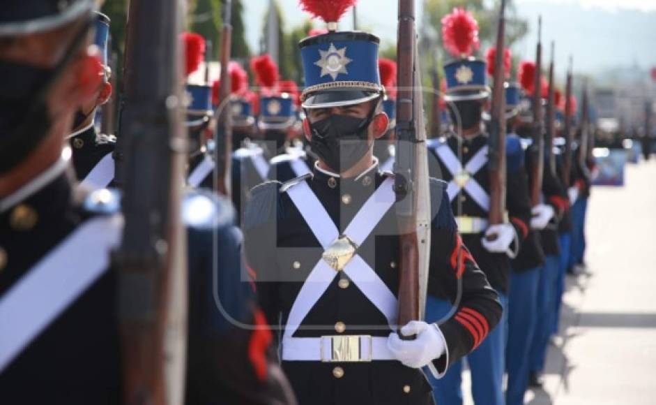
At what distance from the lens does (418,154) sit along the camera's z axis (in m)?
7.27

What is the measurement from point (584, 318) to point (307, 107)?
602 inches

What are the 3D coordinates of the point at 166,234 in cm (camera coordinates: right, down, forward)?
(-24, 5, 356)

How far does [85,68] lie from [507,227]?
8.98 m

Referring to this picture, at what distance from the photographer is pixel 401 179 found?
7090 mm

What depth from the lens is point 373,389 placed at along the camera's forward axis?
701 cm

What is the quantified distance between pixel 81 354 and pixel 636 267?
89.1 ft

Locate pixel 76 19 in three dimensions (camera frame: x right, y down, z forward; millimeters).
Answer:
(-401, -292, 3732)

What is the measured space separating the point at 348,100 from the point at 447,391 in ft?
14.3

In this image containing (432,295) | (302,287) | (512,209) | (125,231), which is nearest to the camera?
(125,231)

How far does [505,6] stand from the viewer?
44.5 feet

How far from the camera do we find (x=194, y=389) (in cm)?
398

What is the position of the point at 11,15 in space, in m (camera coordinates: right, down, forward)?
(-0.49, -0.29, 3.65)

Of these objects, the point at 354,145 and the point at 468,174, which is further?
the point at 468,174

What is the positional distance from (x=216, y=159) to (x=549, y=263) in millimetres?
4692

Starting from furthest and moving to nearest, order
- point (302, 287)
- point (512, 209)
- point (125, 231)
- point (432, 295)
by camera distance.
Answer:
point (512, 209) → point (432, 295) → point (302, 287) → point (125, 231)

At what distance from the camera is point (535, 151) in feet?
53.3

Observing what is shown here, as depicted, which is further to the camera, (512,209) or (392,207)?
(512,209)

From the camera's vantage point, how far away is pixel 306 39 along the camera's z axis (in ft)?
26.3

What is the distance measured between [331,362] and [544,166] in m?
10.5

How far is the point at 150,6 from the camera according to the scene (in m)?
3.73

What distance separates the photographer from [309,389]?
7.08 meters

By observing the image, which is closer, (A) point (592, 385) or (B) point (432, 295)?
(B) point (432, 295)
